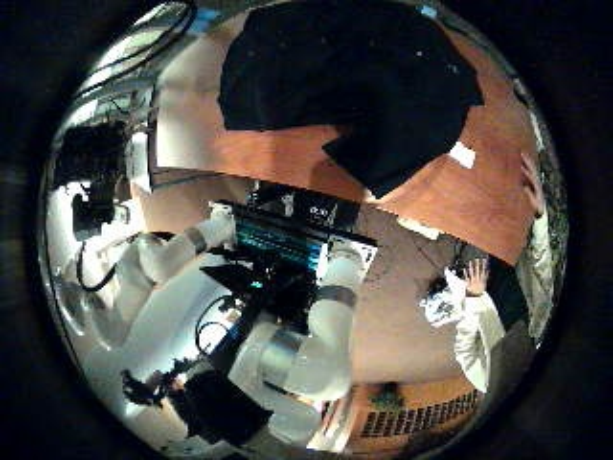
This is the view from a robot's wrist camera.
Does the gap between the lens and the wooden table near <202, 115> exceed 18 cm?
Yes
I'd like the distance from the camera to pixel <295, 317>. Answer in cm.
It's 36.1 cm away.
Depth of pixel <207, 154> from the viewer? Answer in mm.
Depth: 364 mm.
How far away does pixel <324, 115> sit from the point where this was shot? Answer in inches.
Pixel <324, 115> sits about 8.7 in away.
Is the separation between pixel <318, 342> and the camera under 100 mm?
No
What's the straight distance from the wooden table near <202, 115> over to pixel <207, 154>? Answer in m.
Straight line: 0.132 m.
